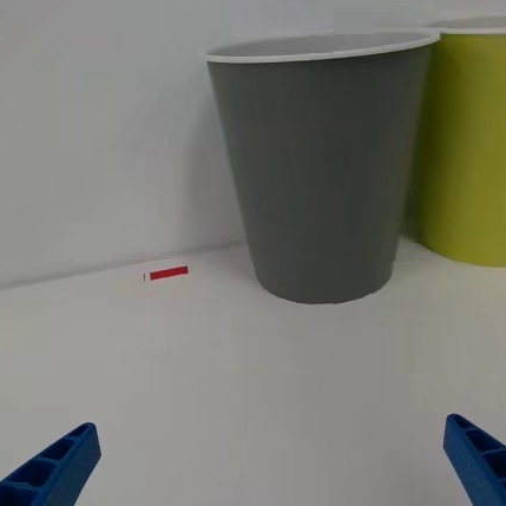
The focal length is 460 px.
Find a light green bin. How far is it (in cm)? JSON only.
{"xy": [494, 144], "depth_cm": 43.1}
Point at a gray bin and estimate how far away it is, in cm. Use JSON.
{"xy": [319, 182], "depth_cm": 39.1}
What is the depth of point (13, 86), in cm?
44.8
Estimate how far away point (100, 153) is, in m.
0.50
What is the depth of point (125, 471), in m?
0.31
